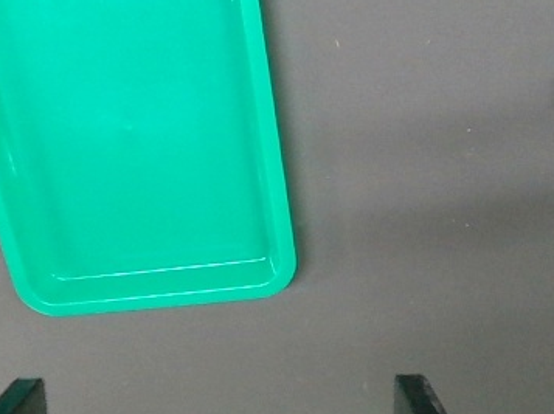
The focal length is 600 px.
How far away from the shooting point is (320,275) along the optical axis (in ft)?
1.846

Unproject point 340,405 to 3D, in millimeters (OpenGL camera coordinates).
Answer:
(64, -200, -614)

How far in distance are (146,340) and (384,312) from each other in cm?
23.5

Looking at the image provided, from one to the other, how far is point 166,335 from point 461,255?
0.959 ft

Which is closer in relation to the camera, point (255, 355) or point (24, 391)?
point (24, 391)

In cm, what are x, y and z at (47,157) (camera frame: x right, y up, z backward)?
(-20.8, 4.5, -53.6)

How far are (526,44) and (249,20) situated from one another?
22.3 cm

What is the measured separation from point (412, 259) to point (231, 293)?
166 mm

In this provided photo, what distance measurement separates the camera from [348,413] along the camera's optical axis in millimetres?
616

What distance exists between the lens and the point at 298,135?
51.7 cm

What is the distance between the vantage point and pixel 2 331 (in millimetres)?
606

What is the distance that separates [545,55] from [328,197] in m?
0.211

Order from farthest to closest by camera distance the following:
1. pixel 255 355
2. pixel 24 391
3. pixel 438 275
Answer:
pixel 255 355
pixel 438 275
pixel 24 391

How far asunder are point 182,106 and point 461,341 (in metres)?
0.341

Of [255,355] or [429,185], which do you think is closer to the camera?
[429,185]

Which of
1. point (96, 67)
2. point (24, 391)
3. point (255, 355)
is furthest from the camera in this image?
point (255, 355)

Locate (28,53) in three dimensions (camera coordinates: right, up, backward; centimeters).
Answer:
(-21.2, 13.1, -50.3)

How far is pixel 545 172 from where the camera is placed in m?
0.517

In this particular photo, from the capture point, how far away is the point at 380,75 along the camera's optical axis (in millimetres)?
495

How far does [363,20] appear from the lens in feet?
1.577

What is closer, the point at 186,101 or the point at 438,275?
the point at 186,101

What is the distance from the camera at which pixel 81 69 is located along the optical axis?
505mm

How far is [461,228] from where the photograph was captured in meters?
0.539
